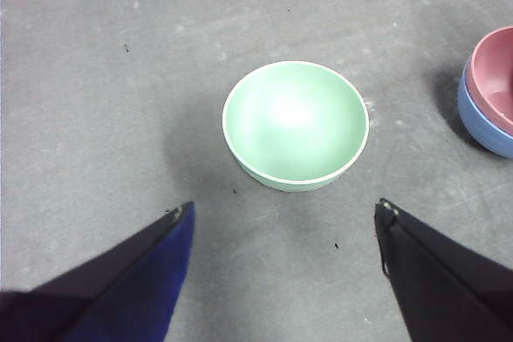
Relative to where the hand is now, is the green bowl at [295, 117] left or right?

Right.

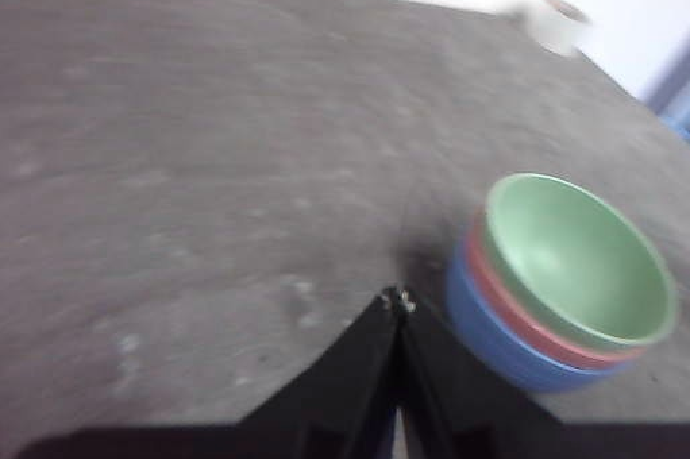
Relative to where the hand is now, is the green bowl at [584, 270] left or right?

Right.

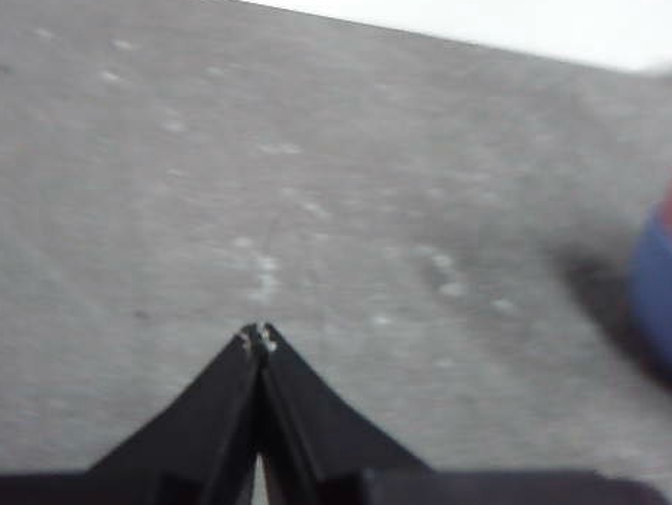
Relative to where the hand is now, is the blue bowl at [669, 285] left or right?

Right.

